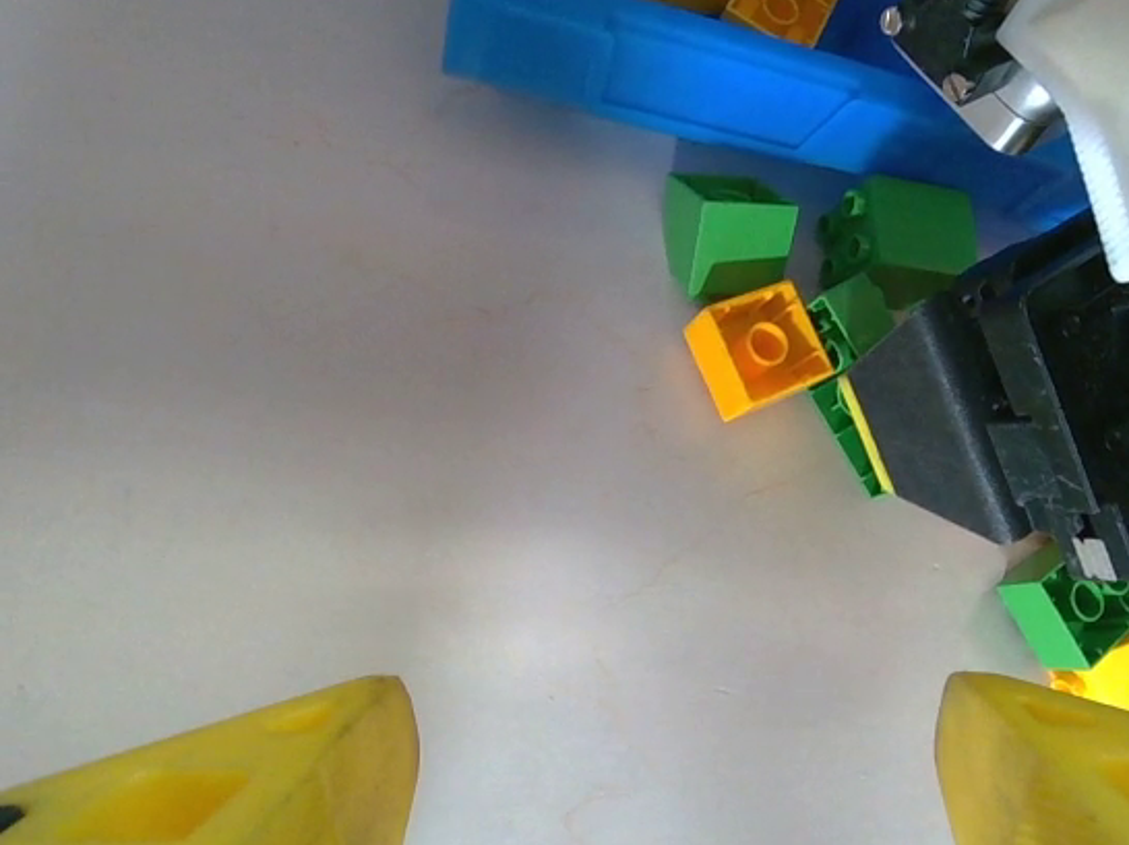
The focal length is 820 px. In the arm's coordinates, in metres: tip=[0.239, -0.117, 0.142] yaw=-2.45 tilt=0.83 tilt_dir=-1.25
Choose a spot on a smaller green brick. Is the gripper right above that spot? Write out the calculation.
Smaller green brick: at (728, 224)
Where the gripper would land: (490, 695)
Error right in the image ~ 0.057 m
Error up in the image ~ 0.131 m
Image right, in the arm's axes = (cos(yaw), sin(yaw)) = (cos(-2.45), sin(-2.45)) = (-0.770, -0.638)
Image up, in the arm's axes = (-sin(yaw), cos(yaw)) = (0.638, -0.770)
Move = error right * image right + error up * image up = 0.057 * (-0.770, -0.638) + 0.131 * (0.638, -0.770) = (0.040, -0.137) m
Target = tip + move = (0.239, -0.117) + (0.040, -0.137) = (0.279, -0.254) m
Distance to move = sqrt(0.040**2 + (-0.137)**2) = 0.143 m
Lined up (within 0.02 m)? 0.143 >= 0.02, so no
